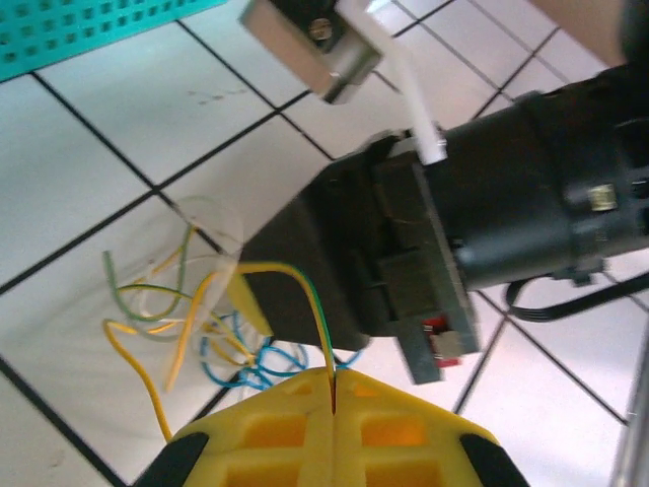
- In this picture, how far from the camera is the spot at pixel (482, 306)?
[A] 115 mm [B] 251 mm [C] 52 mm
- B
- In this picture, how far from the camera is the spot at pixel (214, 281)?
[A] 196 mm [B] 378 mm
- A
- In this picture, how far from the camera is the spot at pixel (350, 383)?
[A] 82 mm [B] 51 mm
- A
